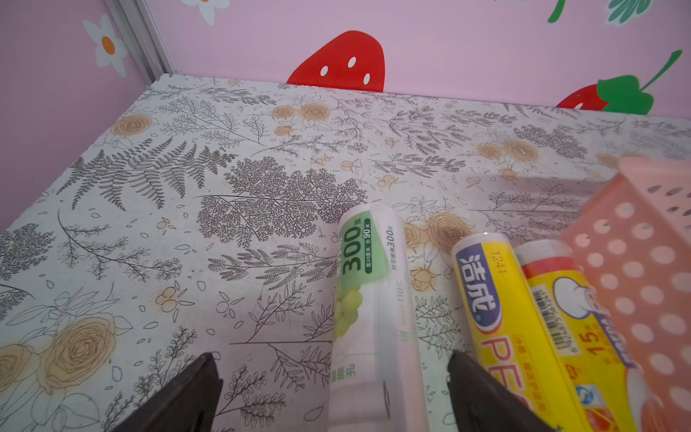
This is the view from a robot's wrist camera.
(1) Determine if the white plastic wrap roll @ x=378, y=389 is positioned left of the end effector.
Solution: Nope
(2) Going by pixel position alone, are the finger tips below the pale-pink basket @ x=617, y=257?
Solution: Yep.
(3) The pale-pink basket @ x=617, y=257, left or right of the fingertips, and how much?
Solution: Roughly 17 cm to the right for the pale-pink basket @ x=617, y=257.
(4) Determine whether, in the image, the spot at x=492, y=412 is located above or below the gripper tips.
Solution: The spot at x=492, y=412 appears below the gripper tips in the image.
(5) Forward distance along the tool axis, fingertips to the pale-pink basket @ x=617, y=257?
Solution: Around 6 cm forward.
